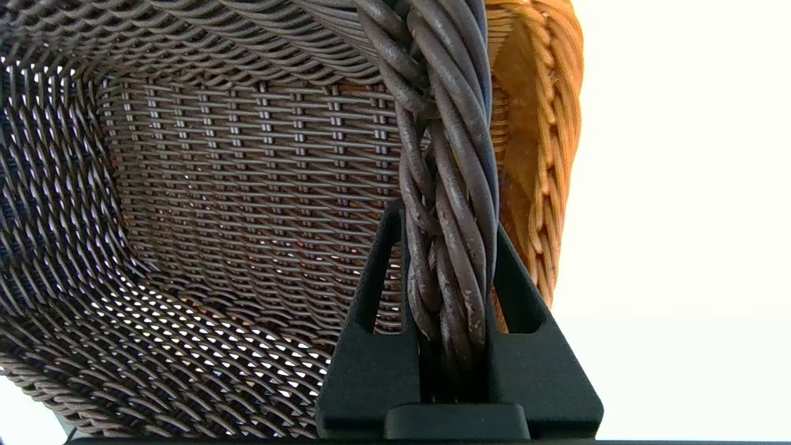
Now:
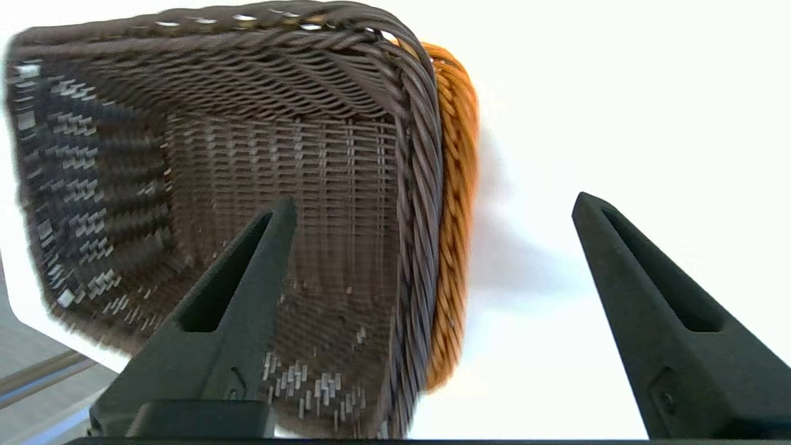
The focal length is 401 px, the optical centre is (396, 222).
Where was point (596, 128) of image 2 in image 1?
[693, 45]
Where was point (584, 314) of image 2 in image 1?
[662, 265]
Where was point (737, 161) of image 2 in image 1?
out of view
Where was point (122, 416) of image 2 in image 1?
on the gripper
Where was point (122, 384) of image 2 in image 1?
on the gripper
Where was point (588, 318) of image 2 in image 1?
[667, 269]
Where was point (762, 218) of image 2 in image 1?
out of view
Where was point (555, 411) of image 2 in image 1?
[622, 363]
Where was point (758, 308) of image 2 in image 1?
out of view
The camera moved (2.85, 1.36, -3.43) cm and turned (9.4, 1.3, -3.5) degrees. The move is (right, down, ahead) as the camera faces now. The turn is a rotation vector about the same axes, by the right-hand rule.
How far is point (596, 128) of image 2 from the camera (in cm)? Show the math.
In image 1: (693, 45)
Lens distortion: small
With the camera's turn undone = (693, 45) rotated by (-9.4, -1.3, 3.5) degrees = (672, 138)
Disparity in x = 672 - 596 = 76 px
Pixels from centre = 672 - 396 = 276 px
Depth = (focal length × move right - pixels from centre × move ahead) / disparity = (401 × 2.85 - 276 × (-3.43)) / 76 = (1142.85 - (-946.68)) / 76 = 2089.53 / 76 = 27.5 cm
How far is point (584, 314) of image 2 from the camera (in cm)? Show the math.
In image 1: (662, 265)
Lens distortion: small
With the camera's turn undone = (662, 265) rotated by (-9.4, -1.3, 3.5) degrees = (653, 349)
Disparity in x = 653 - 584 = 69 px
Pixels from centre = 653 - 396 = 257 px
Depth = (focal length × move right - pixels from centre × move ahead) / disparity = (401 × 2.85 - 257 × (-3.43)) / 69 = (1142.85 - (-881.51)) / 69 = 2024.36 / 69 = 29.3 cm
